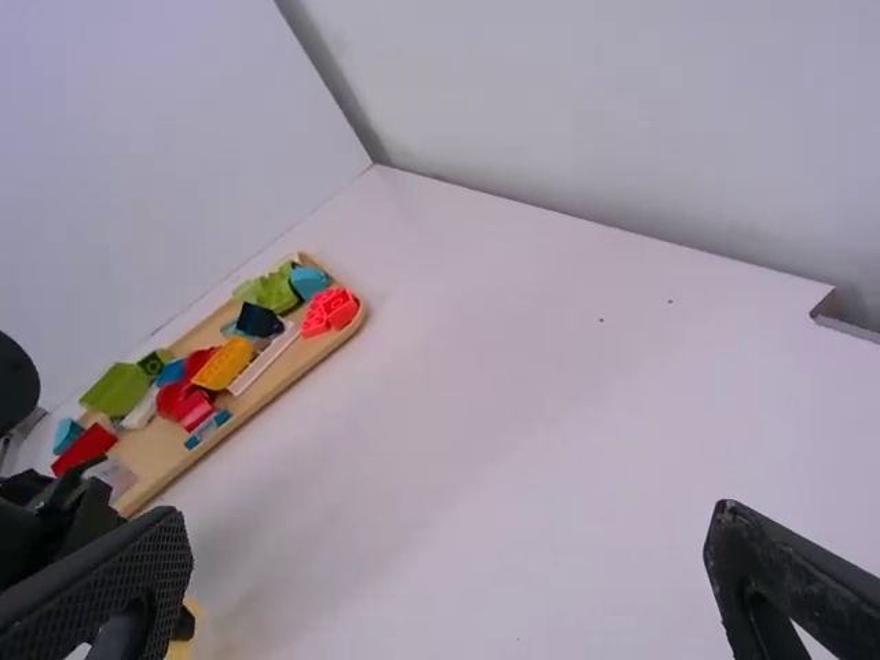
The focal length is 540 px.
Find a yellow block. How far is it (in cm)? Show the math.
Position in the image: (227, 363)
Opposite edges: (203, 387), (249, 341)
Apparent size = sqrt((249 - 203)^2 + (387 - 341)^2) = 65 px
Actual size ≈ 6.3 cm
Depth = focal length * actual size / apparent size = 540 * 6.3 / 65 = 52.3 cm
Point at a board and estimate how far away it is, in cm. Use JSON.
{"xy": [154, 453], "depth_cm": 54.8}
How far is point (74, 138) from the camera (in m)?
0.674
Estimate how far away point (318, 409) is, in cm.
47.8
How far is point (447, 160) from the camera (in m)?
0.719
